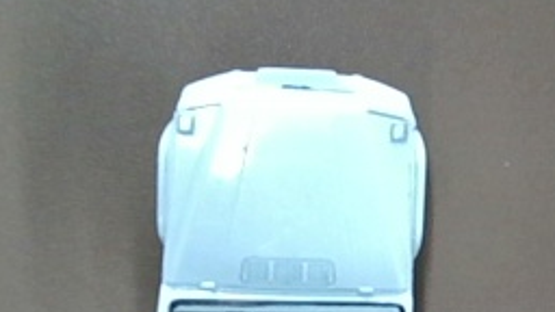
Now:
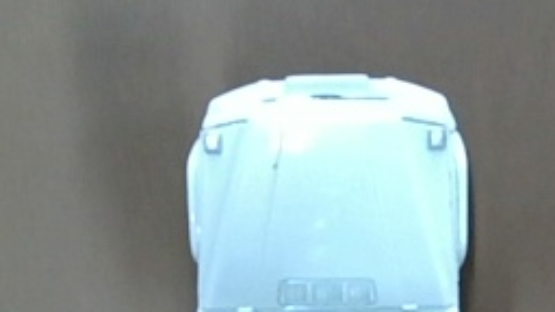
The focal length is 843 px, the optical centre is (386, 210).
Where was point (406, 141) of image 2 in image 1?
moved
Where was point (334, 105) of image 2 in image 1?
moved
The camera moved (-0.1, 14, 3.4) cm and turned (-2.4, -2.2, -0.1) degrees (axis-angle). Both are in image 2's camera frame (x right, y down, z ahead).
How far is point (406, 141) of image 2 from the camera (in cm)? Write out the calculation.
Match in image 1: it moved, so can't triangulate
Depth by eye ≈ 14.9 cm
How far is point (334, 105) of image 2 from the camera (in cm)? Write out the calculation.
Match in image 1: it moved, so can't triangulate
Depth by eye ≈ 14.9 cm
